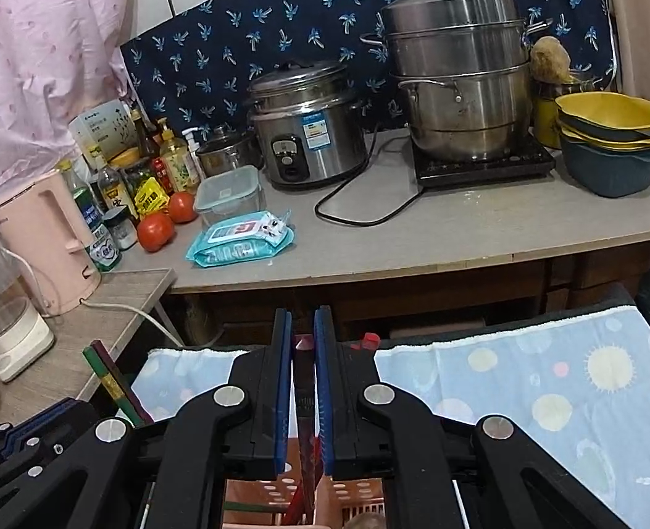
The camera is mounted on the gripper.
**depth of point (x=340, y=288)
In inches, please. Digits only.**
28.2

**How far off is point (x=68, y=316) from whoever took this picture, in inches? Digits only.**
23.2

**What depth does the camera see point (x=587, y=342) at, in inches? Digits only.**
14.6

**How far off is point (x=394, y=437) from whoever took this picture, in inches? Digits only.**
2.7

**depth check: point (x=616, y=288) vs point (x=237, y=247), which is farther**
point (x=237, y=247)

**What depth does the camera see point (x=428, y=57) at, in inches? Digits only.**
23.1

